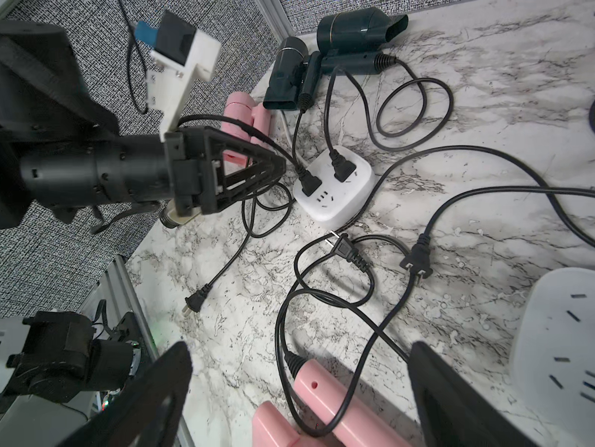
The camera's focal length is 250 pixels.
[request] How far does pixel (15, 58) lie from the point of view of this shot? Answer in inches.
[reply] 5.6
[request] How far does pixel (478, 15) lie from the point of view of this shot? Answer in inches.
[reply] 14.5
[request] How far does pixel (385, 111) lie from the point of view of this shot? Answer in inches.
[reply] 15.1
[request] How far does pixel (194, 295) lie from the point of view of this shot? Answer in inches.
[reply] 15.8
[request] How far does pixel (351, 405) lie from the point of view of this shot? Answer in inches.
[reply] 8.4
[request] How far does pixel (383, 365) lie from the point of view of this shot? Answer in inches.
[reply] 9.4
